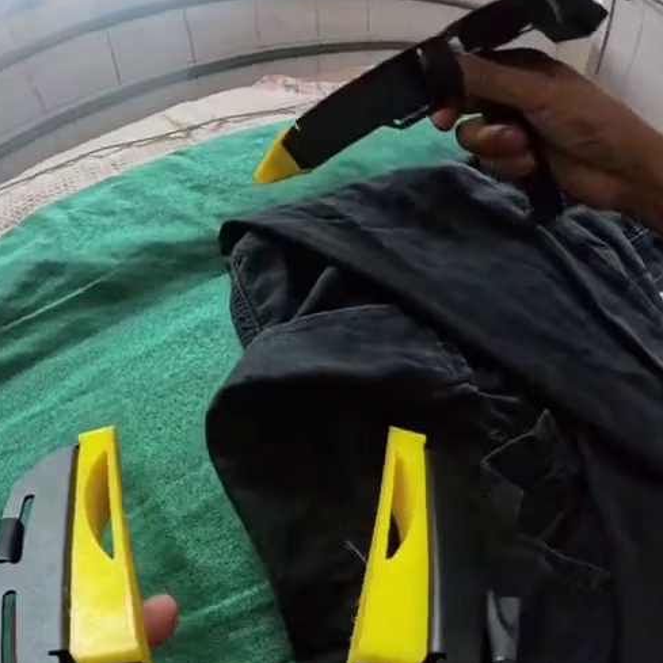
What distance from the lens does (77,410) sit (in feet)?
0.65

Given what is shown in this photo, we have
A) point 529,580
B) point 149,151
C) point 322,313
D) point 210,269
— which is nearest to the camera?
point 529,580

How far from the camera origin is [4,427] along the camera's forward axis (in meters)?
0.19

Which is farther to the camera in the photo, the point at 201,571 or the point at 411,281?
the point at 411,281

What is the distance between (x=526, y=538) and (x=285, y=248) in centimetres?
22.5

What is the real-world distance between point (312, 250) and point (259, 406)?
0.13 m

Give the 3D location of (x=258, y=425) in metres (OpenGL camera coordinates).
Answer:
(-0.031, -0.040, -0.160)

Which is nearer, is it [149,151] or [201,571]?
[201,571]

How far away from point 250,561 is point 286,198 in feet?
0.92

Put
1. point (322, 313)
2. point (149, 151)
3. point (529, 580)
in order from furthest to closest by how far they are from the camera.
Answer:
point (149, 151) → point (322, 313) → point (529, 580)

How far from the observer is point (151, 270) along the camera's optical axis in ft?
0.90

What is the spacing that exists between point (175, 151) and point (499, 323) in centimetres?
36.3

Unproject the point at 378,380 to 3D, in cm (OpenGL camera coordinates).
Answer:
(2.3, -2.2, -18.2)

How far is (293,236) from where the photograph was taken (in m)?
0.26

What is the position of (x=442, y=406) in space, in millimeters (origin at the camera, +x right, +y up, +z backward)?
(58, -36, -191)

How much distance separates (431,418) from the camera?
190mm

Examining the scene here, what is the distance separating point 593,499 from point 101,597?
9.27 inches

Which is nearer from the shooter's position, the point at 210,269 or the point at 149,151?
the point at 210,269

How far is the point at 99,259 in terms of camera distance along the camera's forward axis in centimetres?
26.9

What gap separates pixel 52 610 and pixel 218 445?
0.11 metres

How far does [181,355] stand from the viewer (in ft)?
0.74

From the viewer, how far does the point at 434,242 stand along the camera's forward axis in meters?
0.30

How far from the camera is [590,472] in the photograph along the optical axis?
0.19m
